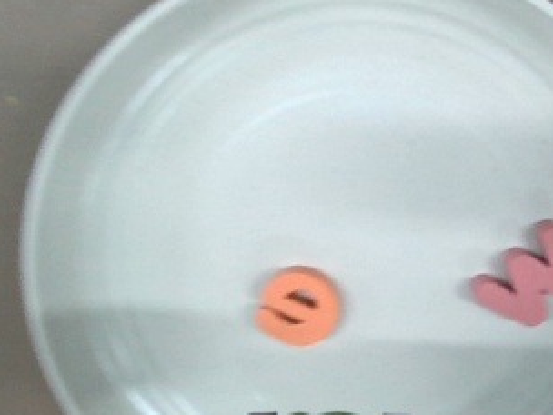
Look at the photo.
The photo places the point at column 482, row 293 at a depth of 9 in.
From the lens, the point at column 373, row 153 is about 9 in away.
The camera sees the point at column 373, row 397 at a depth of 9 in.
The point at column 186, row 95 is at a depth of 9 in.
